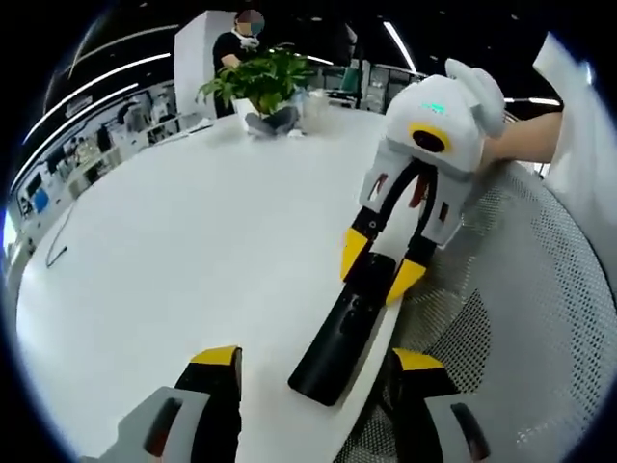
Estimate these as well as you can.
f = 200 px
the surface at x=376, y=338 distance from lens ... 6.3 inches
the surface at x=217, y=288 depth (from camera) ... 7.2 inches
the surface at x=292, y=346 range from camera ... 6.0 inches
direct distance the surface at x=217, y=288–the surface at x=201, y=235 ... 3.7 inches
